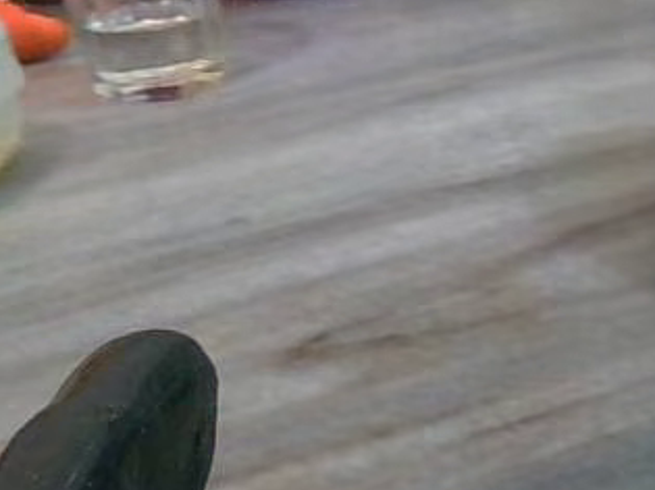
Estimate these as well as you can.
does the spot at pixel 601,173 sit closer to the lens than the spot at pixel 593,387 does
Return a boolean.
False
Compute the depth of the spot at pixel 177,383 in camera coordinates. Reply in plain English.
The spot at pixel 177,383 is at a depth of 8.9 cm.
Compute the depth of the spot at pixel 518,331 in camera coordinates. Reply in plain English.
In camera coordinates, the spot at pixel 518,331 has a depth of 18.2 cm.
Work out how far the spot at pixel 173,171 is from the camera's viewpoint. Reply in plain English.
Seen from the camera, the spot at pixel 173,171 lies at a depth of 28.6 cm.
